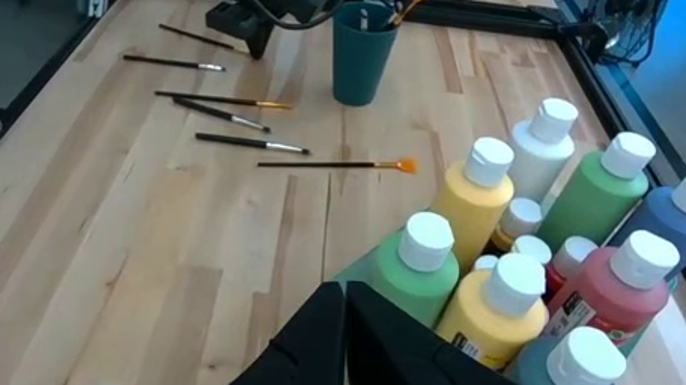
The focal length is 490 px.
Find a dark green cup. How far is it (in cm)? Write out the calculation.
Location: (361, 47)
Edges: (333, 54), (388, 54)
Size in the image = 388 − 333 = 55 px
Real size ≈ 6.6 cm
Depth = focal length × real size ÷ size in the image = 490 × 6.6 ÷ 55 = 58.8 cm
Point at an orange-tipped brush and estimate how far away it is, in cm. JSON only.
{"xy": [405, 164], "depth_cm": 55.8}
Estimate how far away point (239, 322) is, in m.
0.404
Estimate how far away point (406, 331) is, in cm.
8.0
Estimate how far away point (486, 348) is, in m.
0.266
